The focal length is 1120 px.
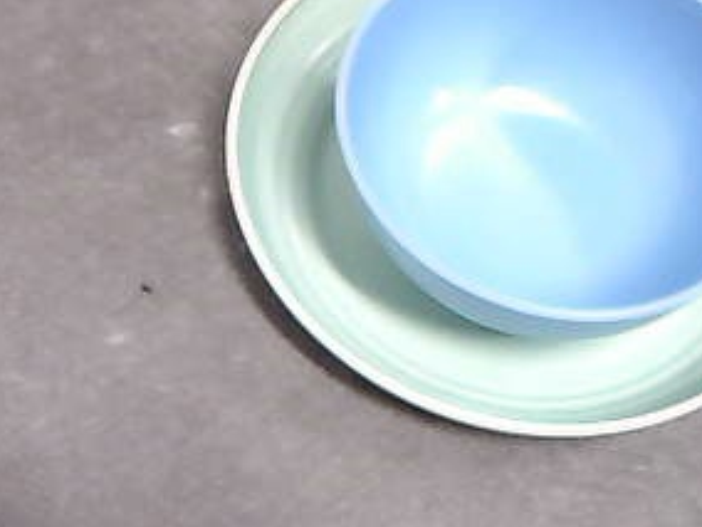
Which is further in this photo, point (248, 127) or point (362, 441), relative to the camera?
point (248, 127)

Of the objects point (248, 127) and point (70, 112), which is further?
point (70, 112)

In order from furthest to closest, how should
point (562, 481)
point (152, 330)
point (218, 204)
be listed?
point (218, 204), point (152, 330), point (562, 481)

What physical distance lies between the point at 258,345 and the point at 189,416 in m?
0.033

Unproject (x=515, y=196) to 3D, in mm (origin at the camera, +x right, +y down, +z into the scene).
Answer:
(57, -23, 388)

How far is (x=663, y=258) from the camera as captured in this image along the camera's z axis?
0.357 metres

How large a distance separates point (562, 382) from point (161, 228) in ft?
0.460

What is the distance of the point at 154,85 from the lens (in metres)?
0.415

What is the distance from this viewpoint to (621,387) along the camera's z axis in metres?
0.342

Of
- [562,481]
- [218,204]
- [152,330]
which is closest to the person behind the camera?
[562,481]

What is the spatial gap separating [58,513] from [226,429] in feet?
0.171

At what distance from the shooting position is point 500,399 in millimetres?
336

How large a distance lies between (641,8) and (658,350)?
117 mm

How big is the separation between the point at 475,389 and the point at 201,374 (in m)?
0.084

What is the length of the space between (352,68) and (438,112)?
0.057 meters

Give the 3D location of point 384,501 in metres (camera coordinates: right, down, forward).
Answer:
(0.010, 0.069, 0.323)

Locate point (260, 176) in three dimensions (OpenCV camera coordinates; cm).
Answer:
(-2.9, -2.8, 36.9)

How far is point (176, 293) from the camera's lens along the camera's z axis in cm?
36.1

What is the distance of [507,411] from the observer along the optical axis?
13.10 inches

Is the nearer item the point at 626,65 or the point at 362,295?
the point at 362,295

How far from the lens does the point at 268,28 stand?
398 millimetres

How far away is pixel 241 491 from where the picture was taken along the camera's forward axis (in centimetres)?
32.1

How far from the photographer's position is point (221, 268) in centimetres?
36.9
